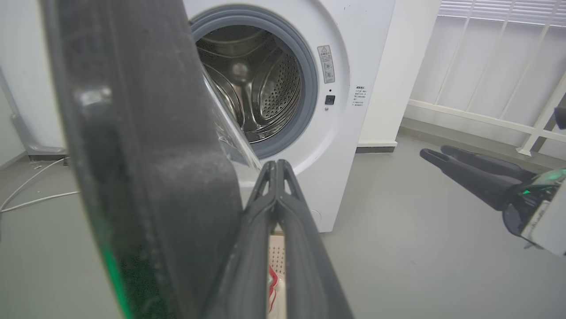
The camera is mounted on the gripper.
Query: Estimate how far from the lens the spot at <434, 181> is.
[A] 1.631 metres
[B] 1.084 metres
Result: B
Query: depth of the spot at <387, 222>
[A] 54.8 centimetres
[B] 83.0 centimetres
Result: B
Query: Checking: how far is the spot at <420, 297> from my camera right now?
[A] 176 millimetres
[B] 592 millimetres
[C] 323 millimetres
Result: B
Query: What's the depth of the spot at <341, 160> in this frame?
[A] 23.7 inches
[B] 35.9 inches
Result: A
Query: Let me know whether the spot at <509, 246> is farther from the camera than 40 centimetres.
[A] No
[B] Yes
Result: B
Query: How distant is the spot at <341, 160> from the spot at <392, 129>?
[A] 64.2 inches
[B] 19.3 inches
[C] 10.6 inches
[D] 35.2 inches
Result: D
